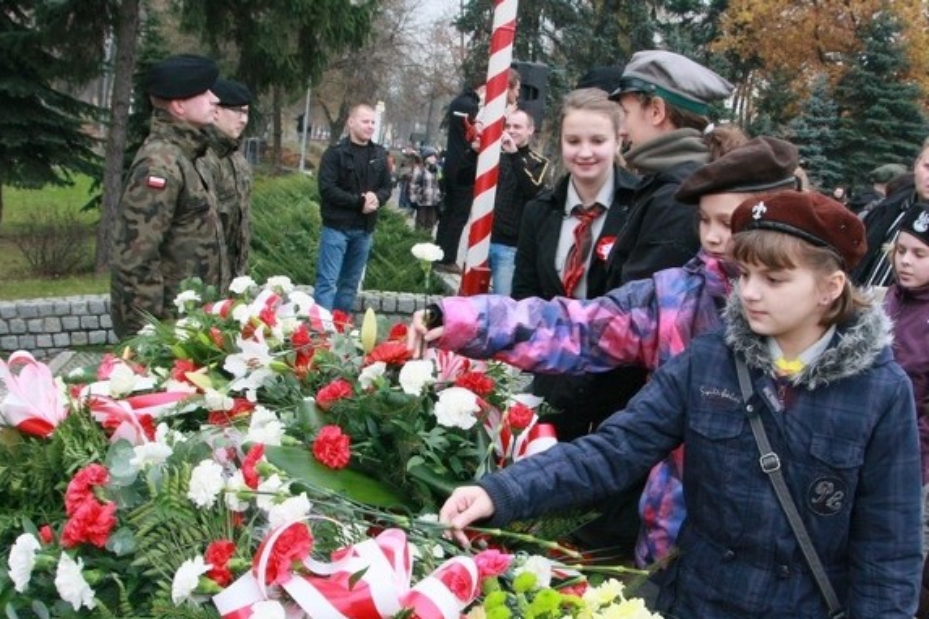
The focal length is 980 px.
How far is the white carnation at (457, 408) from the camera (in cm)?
202.3
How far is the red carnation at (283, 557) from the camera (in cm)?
157.6
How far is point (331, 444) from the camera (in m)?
1.923
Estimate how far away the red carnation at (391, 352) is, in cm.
222.7
